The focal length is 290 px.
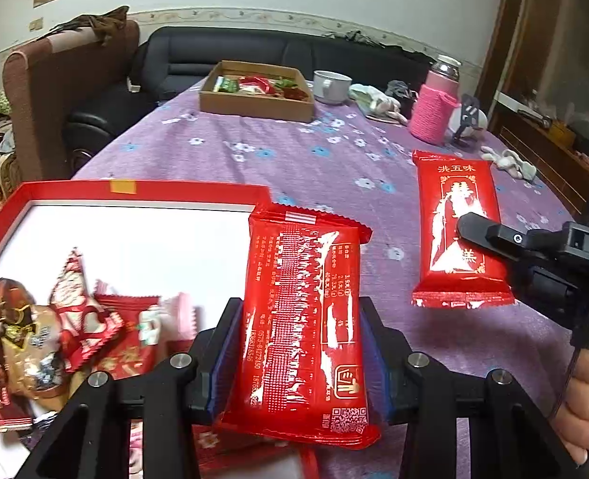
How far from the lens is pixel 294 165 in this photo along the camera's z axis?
355 millimetres

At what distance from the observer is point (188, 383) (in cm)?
7.0

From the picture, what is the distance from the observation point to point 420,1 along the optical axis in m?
1.233

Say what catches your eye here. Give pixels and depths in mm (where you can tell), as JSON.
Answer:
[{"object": "brown chair", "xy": [44, 84]}, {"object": "red snack packet", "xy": [306, 321], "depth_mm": 104}, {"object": "white cup", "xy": [332, 87], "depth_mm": 551}, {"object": "black sofa", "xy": [228, 56]}, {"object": "brown cardboard box", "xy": [256, 101], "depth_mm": 440}, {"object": "red-rimmed white box", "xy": [148, 193], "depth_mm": 231}]

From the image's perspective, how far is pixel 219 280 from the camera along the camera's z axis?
0.648ft

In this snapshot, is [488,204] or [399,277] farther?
[399,277]

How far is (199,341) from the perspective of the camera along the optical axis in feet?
0.281

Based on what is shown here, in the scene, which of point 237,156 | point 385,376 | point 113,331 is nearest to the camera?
point 385,376

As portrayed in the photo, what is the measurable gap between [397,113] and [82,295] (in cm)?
63.6

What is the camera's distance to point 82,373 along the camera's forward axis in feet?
0.333

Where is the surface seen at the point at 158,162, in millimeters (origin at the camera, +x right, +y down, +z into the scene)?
(-157, -87, 301)

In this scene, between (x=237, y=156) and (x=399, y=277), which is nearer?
(x=399, y=277)

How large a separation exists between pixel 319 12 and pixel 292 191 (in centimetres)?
163.7

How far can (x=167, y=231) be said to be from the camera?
0.727 ft

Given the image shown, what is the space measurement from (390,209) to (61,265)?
32.9 cm

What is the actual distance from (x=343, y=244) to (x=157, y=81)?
158.8cm

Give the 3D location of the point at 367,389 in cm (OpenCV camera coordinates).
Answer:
(2.4, 5.0, 8.6)

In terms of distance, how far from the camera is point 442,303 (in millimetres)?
148
